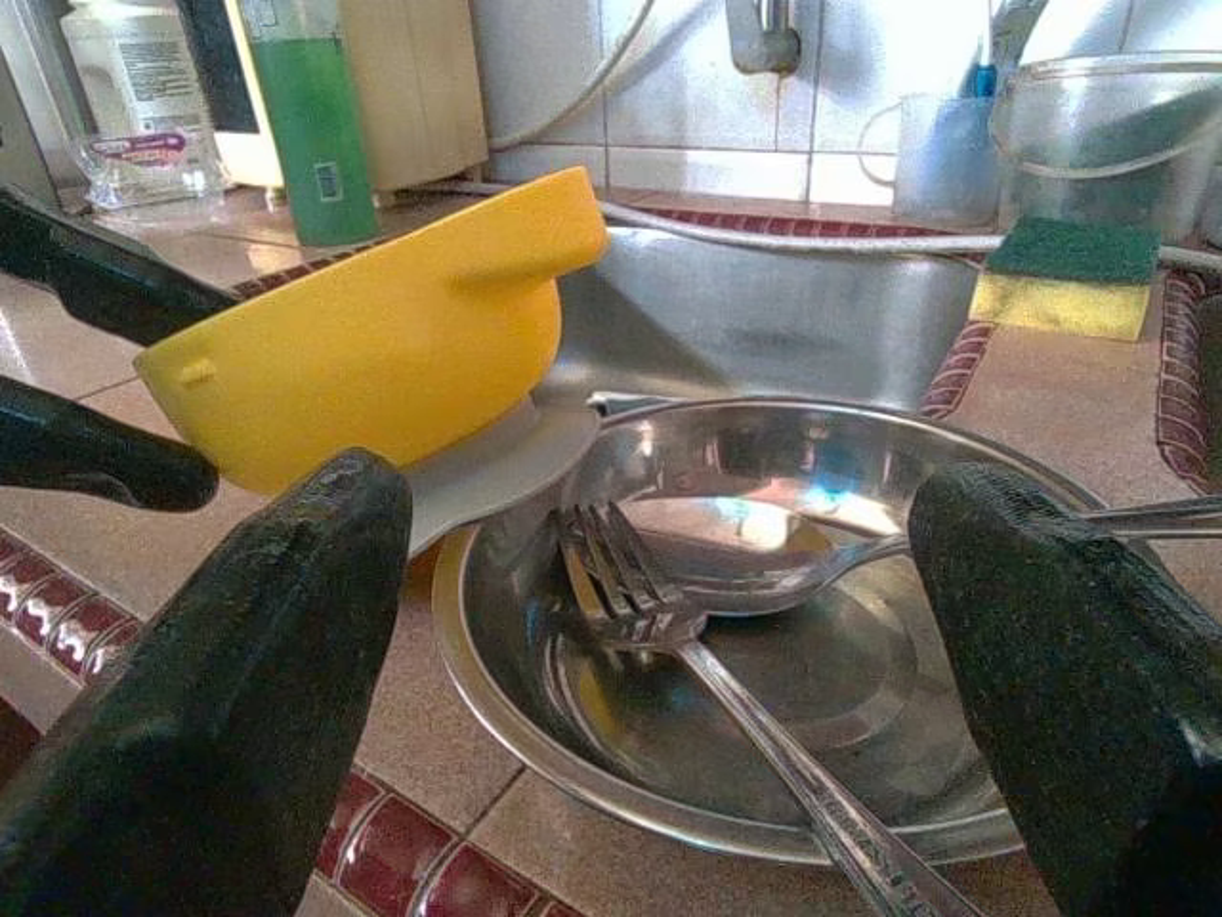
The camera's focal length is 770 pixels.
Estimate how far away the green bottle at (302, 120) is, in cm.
51.0
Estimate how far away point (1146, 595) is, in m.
0.07
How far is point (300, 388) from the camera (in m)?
0.16
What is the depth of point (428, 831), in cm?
14.3
